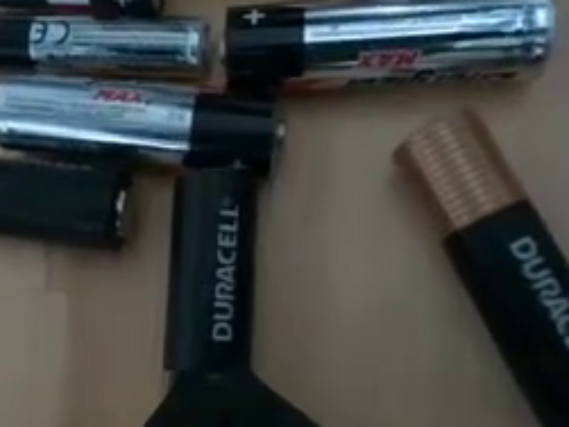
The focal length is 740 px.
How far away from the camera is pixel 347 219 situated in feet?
0.417

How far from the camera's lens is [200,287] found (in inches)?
4.60

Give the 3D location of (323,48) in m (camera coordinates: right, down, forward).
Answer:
(0.005, -0.026, 0.125)

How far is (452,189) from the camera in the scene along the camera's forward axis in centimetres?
11.8

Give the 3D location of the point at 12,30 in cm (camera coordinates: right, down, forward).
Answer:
(-5.0, -3.4, 13.1)

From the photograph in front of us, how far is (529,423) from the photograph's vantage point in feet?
0.390

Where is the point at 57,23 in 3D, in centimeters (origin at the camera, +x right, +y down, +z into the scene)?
(-4.1, -3.4, 13.0)

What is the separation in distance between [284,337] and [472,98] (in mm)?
50

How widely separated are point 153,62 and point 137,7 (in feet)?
0.036

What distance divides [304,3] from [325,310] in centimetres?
5.1

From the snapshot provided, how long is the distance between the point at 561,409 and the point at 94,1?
100 millimetres

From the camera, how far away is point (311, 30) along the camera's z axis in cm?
12.4

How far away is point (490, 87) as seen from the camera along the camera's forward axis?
13.1 centimetres

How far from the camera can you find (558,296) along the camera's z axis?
0.368ft

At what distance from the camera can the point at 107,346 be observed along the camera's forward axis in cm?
12.4

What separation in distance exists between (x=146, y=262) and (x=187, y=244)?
1.2 centimetres

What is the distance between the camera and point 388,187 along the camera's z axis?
5.04 inches

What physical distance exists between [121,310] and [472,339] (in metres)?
0.057
